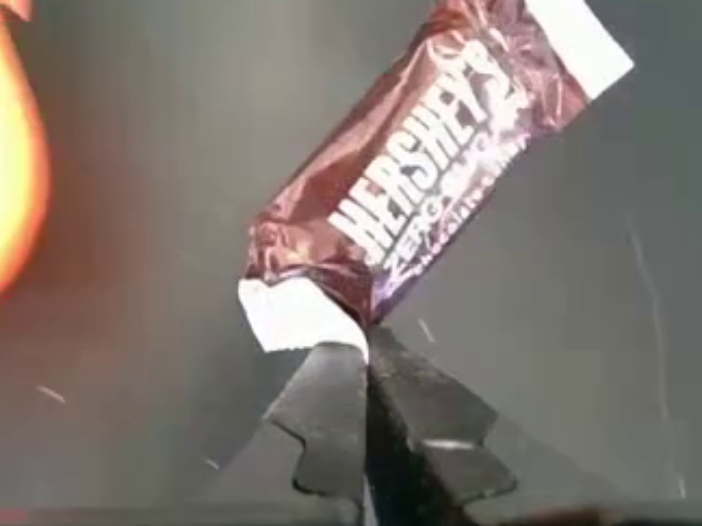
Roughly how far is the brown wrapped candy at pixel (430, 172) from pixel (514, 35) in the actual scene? around 2.3 cm
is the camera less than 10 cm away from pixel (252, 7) no
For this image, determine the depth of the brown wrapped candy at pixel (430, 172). around 10.3 cm
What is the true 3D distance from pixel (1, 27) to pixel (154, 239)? around 8.7 cm
